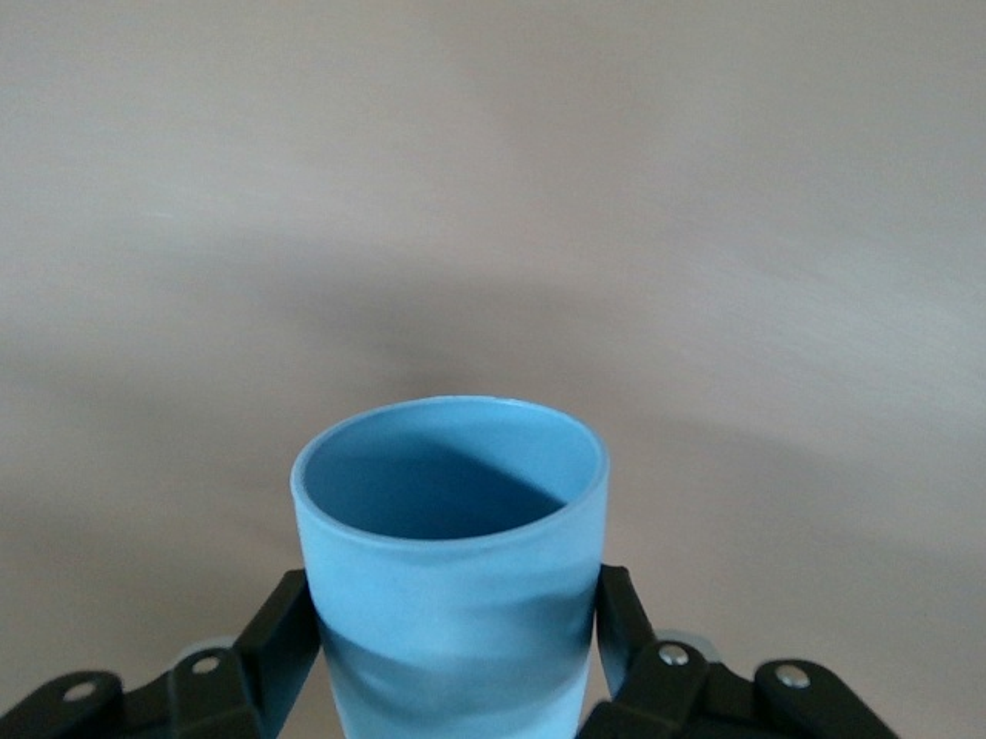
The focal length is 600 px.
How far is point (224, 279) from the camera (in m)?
0.310
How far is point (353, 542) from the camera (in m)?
0.116
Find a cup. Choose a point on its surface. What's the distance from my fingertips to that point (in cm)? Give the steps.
Where the fingertips would meet: pixel (457, 588), depth ~ 16.4 cm
Cup: pixel (450, 511), depth ~ 18.3 cm
Ahead = object depth - fingertip depth = 18.3 - 16.4 = 1.9 cm
Right of the fingertips ~ -0.3 cm
Down from the fingertips ~ -1.7 cm
Total distance = sqrt(ahead**2 + right**2 + down**2) = sqrt(1.9**2 + (-0.3)**2 + (-1.7)**2) = 2.6 cm
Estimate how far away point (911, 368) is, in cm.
25.1
